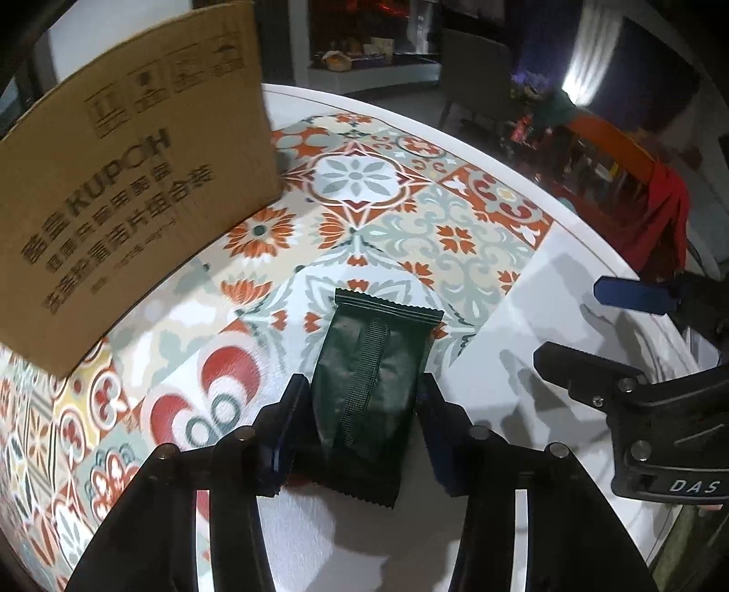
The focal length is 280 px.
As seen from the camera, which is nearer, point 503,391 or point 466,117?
point 503,391

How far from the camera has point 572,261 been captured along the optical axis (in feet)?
0.579

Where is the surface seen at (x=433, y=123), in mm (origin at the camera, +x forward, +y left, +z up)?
(1791, -571, 1462)

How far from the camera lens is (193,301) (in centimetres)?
15.0

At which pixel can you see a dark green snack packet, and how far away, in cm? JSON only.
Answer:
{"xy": [374, 364], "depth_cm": 11.6}

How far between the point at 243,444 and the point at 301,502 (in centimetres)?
5.7

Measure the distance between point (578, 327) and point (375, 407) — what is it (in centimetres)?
15.0

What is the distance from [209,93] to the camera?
9.4 cm

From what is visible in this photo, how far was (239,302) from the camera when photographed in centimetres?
15.1

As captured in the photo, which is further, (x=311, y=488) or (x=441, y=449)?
(x=311, y=488)

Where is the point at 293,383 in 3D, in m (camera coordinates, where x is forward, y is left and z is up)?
(0.109, 0.028, -0.030)

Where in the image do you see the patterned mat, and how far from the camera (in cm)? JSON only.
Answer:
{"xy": [410, 218], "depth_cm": 18.6}

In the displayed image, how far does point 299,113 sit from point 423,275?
0.284 m

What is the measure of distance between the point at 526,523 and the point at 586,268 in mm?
194

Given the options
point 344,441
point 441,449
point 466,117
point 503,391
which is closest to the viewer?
point 441,449

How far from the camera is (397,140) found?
0.246 metres

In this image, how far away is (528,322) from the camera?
0.489ft

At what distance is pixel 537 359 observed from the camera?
0.339 ft

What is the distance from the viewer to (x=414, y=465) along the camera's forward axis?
0.367 feet
